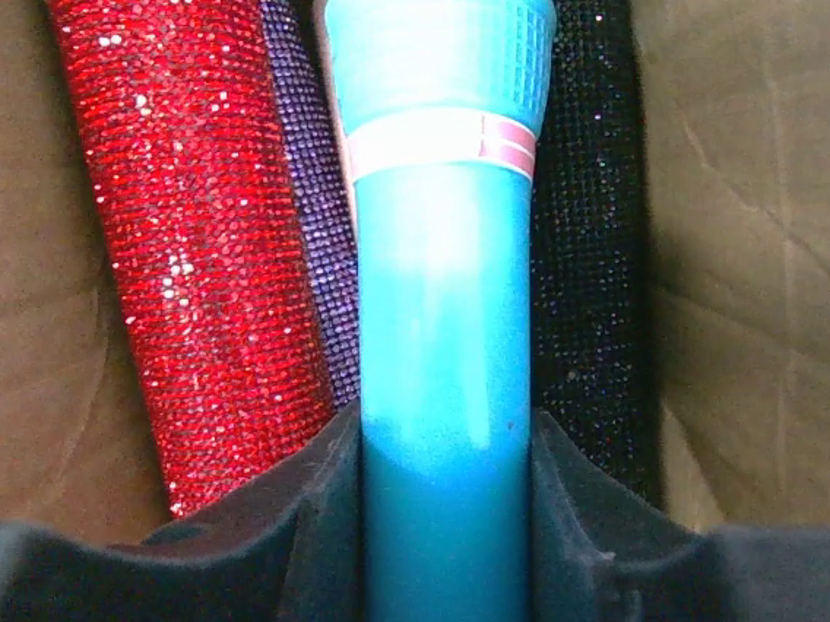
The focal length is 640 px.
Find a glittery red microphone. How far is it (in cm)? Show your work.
Pixel: (162, 50)
Edges: (110, 255), (296, 210)
Size in the image = sqrt((296 - 110)**2 + (255 - 210)**2) = 191 px
Real size ~ 3.9 cm
Distance = focal length * real size / size in the image = 640 * 3.9 / 191 = 13.1 cm
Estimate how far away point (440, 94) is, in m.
0.107
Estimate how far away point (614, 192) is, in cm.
15.3
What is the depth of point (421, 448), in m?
0.110
